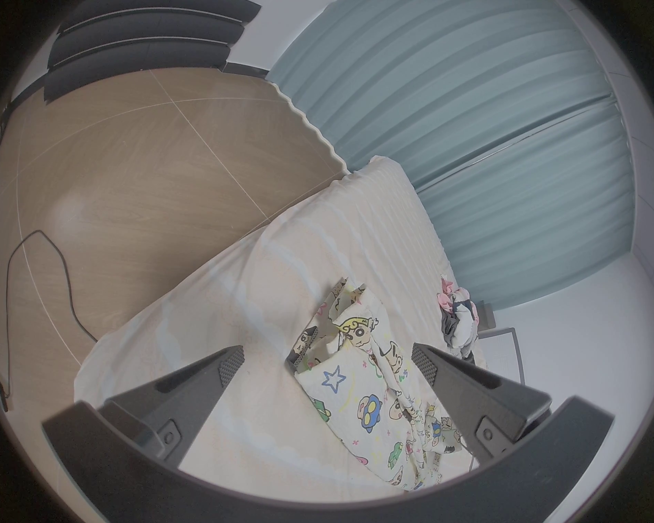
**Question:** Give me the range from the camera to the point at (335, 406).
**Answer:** 0.144 m.

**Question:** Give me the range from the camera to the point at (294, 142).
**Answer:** 1.071 m.

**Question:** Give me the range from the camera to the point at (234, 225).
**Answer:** 0.610 m.

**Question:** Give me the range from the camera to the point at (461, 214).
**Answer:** 1.236 m.

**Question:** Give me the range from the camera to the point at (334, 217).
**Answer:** 0.306 m.

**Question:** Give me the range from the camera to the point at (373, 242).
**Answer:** 0.372 m.

